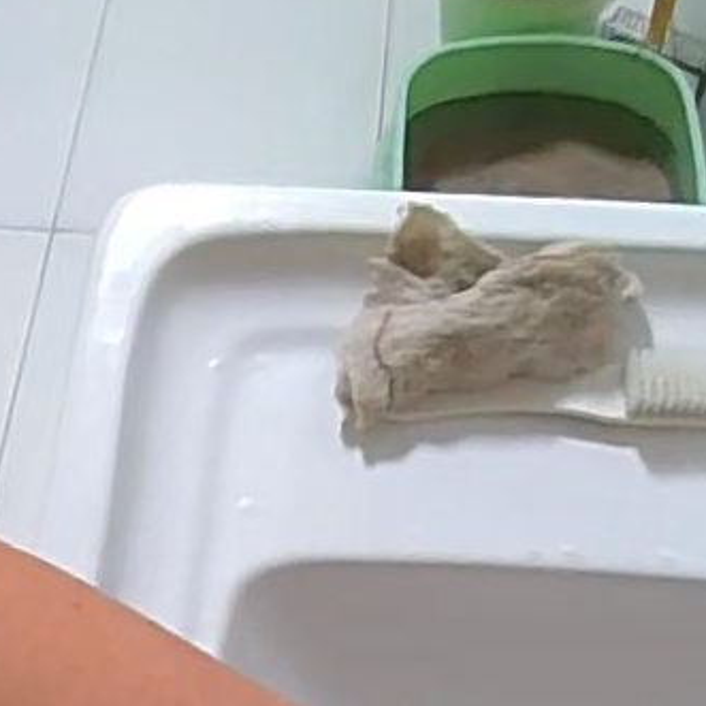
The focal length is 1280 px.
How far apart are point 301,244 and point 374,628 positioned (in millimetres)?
166

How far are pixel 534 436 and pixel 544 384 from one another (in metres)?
0.022

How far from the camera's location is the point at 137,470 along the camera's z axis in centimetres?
52.2

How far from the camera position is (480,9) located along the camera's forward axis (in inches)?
58.68

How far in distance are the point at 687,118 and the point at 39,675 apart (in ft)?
4.543

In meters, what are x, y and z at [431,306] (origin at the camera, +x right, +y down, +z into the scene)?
(0.032, -0.019, 0.527)

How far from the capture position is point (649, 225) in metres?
0.548

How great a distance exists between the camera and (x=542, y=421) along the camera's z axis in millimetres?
532

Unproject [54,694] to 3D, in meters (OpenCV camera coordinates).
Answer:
(-0.065, 0.074, 0.275)

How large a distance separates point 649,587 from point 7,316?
1.265 metres

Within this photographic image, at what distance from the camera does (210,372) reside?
54.2cm

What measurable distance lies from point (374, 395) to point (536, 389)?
6.7 centimetres

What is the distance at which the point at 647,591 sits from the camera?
508 millimetres

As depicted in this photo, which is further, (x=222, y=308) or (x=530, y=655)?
(x=222, y=308)

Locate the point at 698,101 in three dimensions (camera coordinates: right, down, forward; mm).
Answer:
(409, -298, 1527)

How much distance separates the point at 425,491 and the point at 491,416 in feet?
0.139

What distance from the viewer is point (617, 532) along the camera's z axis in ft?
1.693

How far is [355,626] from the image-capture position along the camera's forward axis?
50.3 cm

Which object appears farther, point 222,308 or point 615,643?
point 222,308

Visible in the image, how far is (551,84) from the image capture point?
154.8 cm
